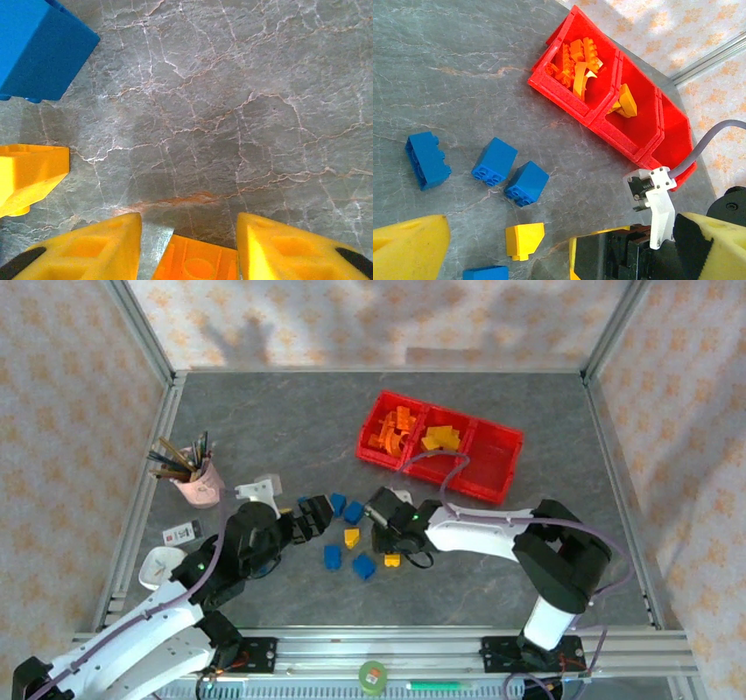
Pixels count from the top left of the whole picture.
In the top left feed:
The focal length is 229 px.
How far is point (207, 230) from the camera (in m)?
0.11
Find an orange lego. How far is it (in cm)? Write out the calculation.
Position in the image: (201, 264)
Edge pixels: (162, 257), (236, 257)
Span in the image = 236 − 162 = 74 px
Actual span ≈ 3.0 cm
Depth = focal length × actual span ÷ span in the image = 229 × 3.0 ÷ 74 = 9.3 cm
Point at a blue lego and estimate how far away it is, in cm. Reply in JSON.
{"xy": [37, 49], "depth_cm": 8.4}
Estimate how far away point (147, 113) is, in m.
0.11
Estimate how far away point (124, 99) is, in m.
0.11
